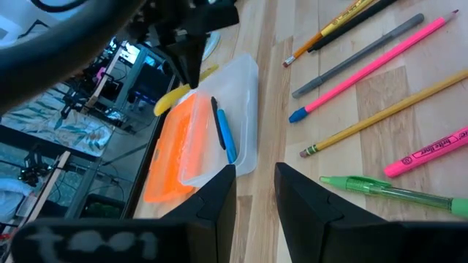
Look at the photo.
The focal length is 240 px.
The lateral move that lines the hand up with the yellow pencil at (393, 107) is 0.132 m right.
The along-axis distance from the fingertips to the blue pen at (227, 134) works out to 0.249 m.
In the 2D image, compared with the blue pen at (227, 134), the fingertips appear lower.
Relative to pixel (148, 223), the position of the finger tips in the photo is higher.
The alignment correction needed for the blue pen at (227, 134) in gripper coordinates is 0.025 m left and 0.070 m down.
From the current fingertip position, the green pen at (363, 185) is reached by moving 0.097 m right, 0.053 m down and 0.076 m forward.
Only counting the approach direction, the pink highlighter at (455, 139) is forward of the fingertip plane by 0.059 m.
